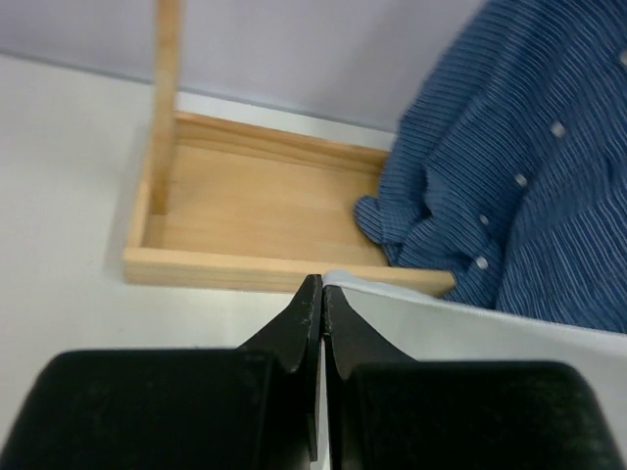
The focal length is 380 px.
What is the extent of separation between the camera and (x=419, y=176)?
1.817ft

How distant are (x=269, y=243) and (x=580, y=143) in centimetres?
36.8

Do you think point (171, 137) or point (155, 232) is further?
point (155, 232)

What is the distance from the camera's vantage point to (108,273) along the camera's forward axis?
40.4 centimetres

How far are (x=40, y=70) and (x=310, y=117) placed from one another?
427 millimetres

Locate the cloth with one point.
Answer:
(490, 333)

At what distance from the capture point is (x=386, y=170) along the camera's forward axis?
569 mm

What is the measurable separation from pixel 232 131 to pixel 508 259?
0.398 meters

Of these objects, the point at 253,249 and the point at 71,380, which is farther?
the point at 253,249

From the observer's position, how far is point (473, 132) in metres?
0.507

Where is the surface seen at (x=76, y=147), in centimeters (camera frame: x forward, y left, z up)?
(48.5, 30.9, 11.3)

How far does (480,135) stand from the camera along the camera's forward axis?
1.667ft

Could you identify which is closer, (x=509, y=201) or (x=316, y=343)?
(x=316, y=343)

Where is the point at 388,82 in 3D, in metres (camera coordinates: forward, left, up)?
(0.691, -0.127, 0.277)

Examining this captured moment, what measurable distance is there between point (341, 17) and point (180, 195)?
0.367m

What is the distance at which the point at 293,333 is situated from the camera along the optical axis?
0.089 metres

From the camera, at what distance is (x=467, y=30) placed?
48.4 centimetres

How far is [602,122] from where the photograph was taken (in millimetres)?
377
